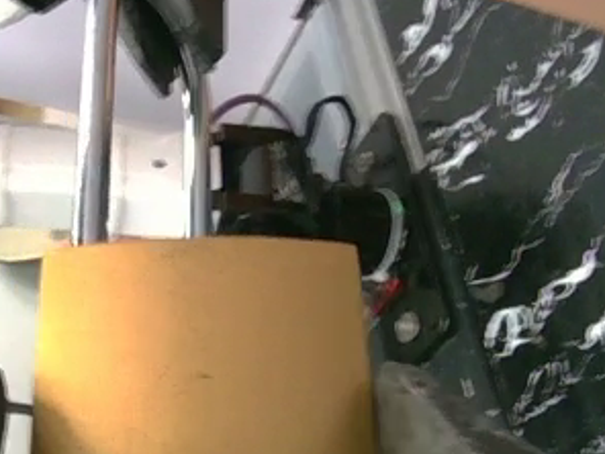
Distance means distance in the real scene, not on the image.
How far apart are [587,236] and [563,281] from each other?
28mm

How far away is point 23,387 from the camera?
2.549 meters

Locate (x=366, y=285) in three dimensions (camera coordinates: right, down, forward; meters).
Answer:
(0.044, 0.042, 0.632)

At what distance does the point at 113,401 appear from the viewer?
13.3 cm

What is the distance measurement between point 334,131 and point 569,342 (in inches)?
13.59

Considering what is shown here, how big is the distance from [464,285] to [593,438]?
14.1 cm

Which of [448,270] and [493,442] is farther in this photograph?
[448,270]

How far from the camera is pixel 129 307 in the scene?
13.6 cm

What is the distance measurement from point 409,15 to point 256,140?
0.187 metres

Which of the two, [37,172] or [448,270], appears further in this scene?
[448,270]

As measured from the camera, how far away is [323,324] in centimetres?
14.2

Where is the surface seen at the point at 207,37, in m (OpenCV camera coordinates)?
(-0.022, -0.044, 0.207)

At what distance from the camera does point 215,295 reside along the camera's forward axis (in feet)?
0.456

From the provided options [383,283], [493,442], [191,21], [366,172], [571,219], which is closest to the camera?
[493,442]

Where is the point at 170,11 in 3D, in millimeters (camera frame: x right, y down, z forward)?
(-31, -49, 204)

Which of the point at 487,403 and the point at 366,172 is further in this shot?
the point at 366,172

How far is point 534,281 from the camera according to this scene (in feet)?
1.639

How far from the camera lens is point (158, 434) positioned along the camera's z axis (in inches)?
5.16

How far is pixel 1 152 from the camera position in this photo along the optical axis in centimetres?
52.4

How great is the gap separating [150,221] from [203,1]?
338 millimetres

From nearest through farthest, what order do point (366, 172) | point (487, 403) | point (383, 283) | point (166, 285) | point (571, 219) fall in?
point (166, 285) < point (571, 219) < point (487, 403) < point (383, 283) < point (366, 172)

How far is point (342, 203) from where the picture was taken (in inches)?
23.68

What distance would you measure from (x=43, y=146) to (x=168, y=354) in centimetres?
43.0
